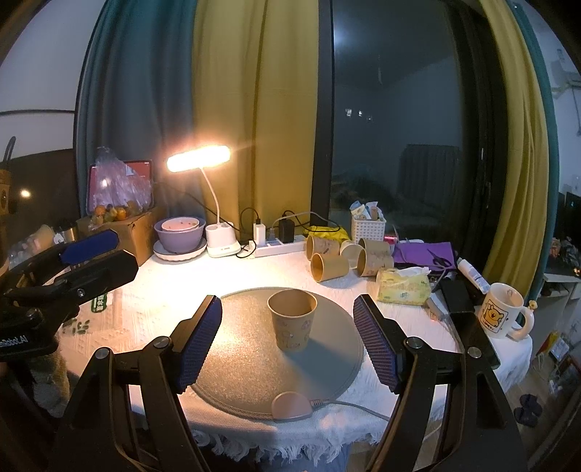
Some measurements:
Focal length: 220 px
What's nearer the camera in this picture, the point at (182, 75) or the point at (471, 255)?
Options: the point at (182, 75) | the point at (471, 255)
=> the point at (182, 75)
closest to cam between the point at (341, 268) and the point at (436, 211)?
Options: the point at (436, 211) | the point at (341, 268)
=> the point at (341, 268)
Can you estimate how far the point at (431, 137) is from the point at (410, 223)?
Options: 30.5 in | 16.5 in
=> 16.5 in
